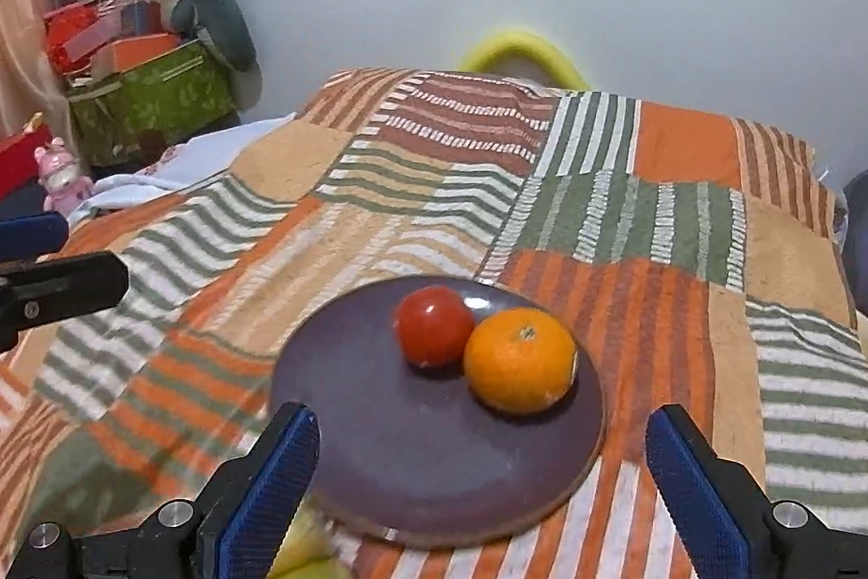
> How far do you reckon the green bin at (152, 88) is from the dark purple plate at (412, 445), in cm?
Roughly 147.4 cm
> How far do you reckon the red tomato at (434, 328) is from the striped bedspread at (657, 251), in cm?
Roughly 20.1 cm
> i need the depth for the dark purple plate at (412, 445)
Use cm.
Roughly 26.8 cm
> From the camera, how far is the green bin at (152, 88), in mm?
Roughly 1186 mm
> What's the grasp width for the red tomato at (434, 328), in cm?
Roughly 4.7 cm
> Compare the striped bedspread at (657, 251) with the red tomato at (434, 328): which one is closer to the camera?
The red tomato
